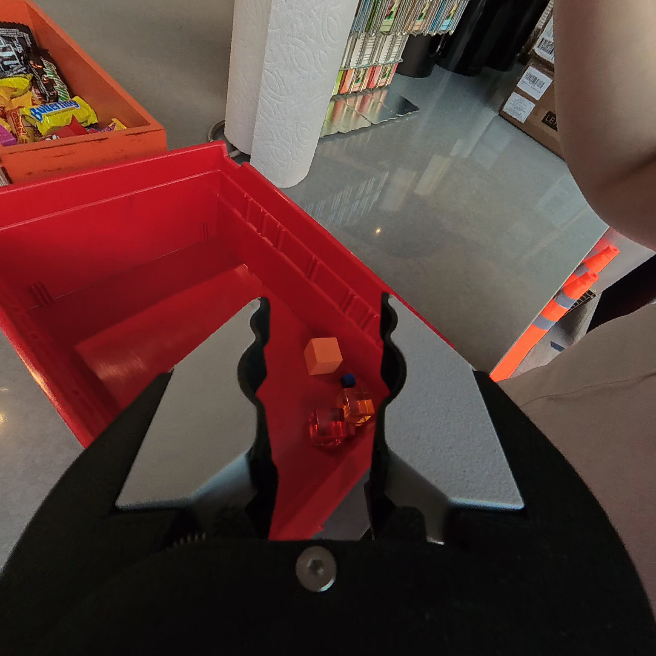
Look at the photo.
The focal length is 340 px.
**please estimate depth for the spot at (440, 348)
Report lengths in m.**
It's roughly 0.101 m from the lens.

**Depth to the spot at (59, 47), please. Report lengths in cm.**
Maybe 35.8 cm.

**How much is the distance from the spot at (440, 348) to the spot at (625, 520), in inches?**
I'd say 6.4 in.

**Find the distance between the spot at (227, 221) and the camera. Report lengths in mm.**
It's 363 mm away.

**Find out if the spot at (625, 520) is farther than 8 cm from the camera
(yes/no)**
Yes.

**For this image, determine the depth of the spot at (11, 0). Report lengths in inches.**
The depth is 14.0 in.

